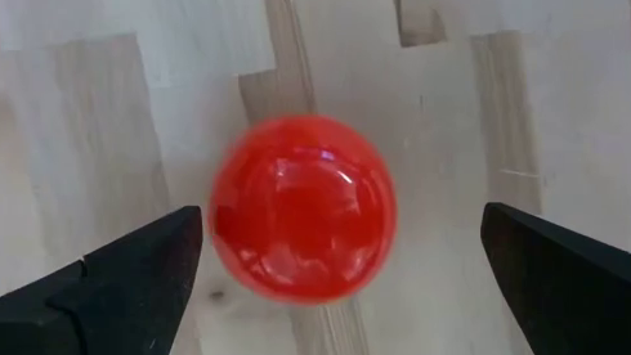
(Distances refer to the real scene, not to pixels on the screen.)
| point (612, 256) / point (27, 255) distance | 16.4cm |
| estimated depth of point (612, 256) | 7.5cm |
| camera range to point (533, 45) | 14.8cm |
